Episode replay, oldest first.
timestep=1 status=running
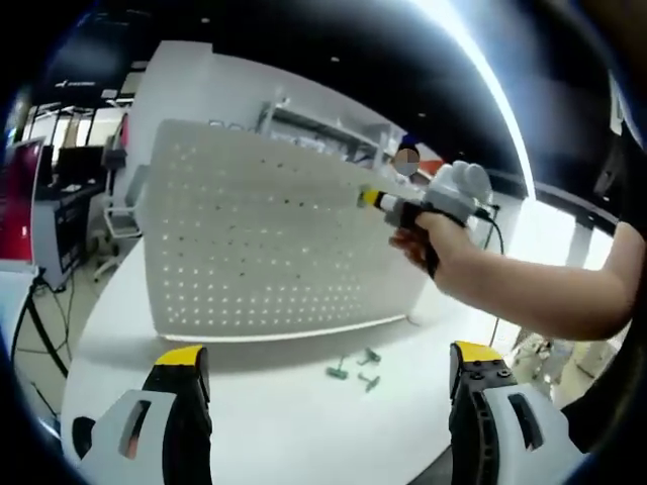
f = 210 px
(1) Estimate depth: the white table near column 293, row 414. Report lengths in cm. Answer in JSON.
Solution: {"value_cm": 25.6}
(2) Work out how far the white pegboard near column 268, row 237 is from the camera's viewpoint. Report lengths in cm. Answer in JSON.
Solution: {"value_cm": 33.3}
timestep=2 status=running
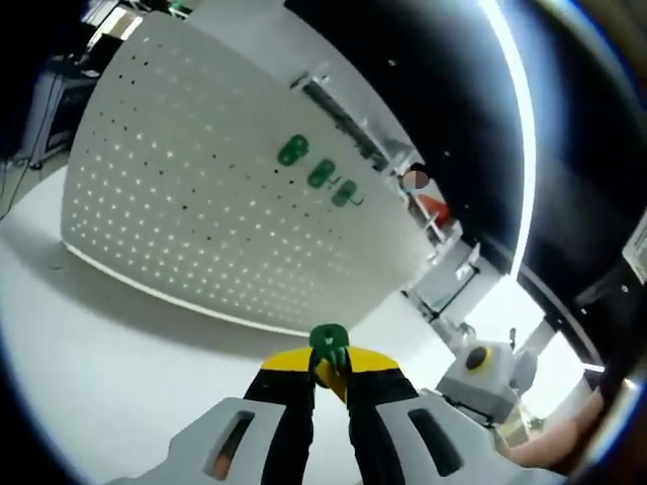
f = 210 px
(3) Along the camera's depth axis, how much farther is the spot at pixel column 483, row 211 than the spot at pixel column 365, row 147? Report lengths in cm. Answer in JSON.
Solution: {"value_cm": 48.6}
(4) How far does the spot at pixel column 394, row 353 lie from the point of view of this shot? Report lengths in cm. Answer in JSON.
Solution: {"value_cm": 76.7}
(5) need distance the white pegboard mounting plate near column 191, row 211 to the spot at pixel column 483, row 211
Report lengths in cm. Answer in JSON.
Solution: {"value_cm": 444.0}
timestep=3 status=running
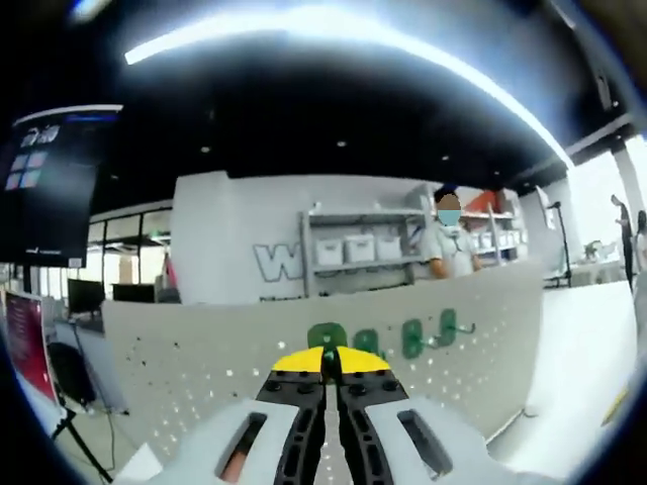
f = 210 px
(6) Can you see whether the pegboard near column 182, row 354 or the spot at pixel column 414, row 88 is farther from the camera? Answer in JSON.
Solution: {"value": "spot at pixel column 414, row 88"}
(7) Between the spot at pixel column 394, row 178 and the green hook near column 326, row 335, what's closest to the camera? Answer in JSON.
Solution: {"value": "green hook near column 326, row 335"}
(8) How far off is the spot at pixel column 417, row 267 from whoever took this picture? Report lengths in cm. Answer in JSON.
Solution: {"value_cm": 277.9}
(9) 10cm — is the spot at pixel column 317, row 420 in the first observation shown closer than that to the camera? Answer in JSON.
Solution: {"value": false}
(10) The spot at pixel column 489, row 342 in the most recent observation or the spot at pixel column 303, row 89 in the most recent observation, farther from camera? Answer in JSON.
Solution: {"value": "spot at pixel column 303, row 89 in the most recent observation"}
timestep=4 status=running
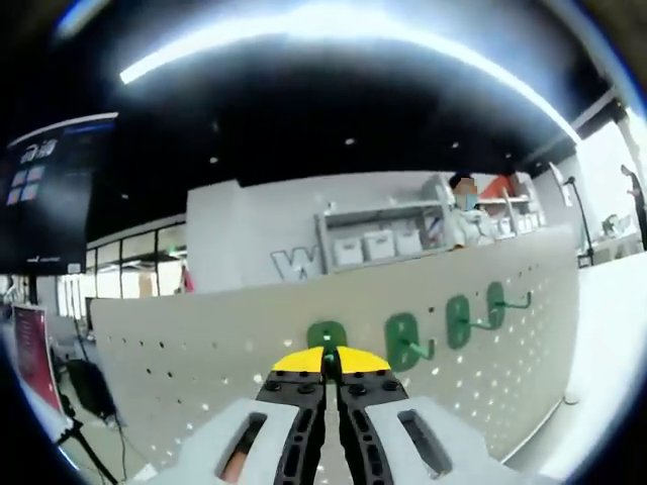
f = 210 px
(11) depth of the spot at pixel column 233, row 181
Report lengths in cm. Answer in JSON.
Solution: {"value_cm": 259.0}
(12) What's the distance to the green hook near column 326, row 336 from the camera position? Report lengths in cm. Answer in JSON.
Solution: {"value_cm": 12.3}
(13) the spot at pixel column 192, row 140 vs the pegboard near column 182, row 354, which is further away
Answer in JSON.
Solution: {"value": "spot at pixel column 192, row 140"}
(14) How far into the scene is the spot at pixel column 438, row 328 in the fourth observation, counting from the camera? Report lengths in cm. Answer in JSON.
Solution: {"value_cm": 13.7}
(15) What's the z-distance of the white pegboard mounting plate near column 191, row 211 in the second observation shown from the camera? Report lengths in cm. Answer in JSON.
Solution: {"value_cm": 23.7}
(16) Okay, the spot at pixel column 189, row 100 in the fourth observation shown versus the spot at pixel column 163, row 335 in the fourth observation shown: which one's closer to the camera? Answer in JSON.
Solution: {"value": "spot at pixel column 163, row 335 in the fourth observation shown"}
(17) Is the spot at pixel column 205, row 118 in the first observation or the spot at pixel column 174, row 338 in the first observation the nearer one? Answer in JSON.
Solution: {"value": "spot at pixel column 174, row 338 in the first observation"}
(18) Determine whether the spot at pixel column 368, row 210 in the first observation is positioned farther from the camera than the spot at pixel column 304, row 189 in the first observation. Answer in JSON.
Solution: {"value": true}
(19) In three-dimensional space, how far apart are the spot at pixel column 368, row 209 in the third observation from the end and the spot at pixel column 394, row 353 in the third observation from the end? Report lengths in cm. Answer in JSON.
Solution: {"value_cm": 67.9}
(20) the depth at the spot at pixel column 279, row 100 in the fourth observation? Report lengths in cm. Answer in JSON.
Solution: {"value_cm": 163.8}
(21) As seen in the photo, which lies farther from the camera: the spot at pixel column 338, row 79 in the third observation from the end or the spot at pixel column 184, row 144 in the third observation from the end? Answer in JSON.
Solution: {"value": "spot at pixel column 338, row 79 in the third observation from the end"}
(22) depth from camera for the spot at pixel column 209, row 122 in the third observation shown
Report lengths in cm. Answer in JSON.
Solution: {"value_cm": 170.3}
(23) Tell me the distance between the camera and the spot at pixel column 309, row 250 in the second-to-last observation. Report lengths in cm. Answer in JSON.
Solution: {"value_cm": 208.7}
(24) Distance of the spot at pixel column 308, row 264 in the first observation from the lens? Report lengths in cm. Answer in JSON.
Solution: {"value_cm": 38.9}
